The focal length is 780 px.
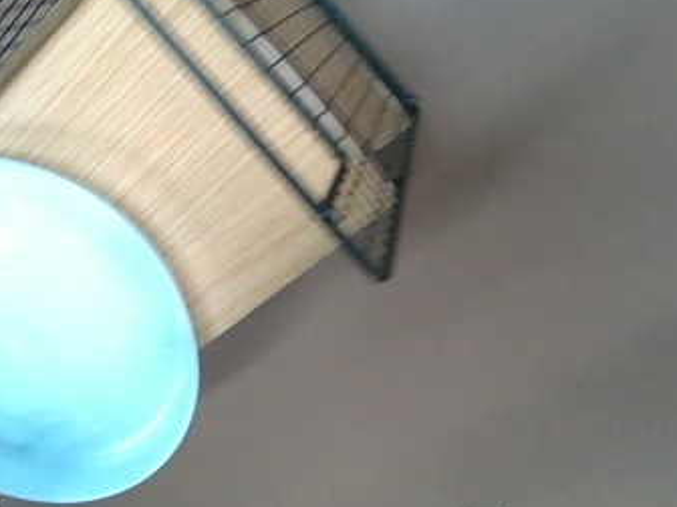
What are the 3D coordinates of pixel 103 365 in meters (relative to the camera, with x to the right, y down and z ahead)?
(-0.114, 0.054, 0.371)

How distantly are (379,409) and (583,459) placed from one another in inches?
5.66

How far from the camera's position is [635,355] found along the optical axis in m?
0.51

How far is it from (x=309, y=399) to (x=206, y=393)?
77 mm

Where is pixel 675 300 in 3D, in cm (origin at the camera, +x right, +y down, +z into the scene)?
(20.8, 2.9, 49.4)

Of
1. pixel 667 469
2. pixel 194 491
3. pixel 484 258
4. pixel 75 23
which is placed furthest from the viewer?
pixel 194 491

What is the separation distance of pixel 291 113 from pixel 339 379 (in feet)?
0.90

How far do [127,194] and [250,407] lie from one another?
0.27m

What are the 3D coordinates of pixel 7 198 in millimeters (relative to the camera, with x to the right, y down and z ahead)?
(-149, -25, 340)

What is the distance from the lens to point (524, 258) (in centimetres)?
49.7

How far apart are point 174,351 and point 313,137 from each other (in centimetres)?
12.0

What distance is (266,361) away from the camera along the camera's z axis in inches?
21.73

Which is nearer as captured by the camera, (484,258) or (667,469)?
(484,258)

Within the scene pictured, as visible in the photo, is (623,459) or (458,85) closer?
(458,85)

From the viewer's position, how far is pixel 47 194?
1.097ft

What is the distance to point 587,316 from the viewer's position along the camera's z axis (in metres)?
0.51

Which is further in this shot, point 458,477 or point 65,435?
point 458,477

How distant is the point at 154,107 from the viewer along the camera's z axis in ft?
1.06

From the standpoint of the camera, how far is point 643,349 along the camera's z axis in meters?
0.51

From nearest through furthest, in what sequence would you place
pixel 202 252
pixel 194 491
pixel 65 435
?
1. pixel 202 252
2. pixel 65 435
3. pixel 194 491

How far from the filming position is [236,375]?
1.837 feet

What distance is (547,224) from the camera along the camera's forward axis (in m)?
0.49

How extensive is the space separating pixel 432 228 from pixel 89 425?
23.7 cm
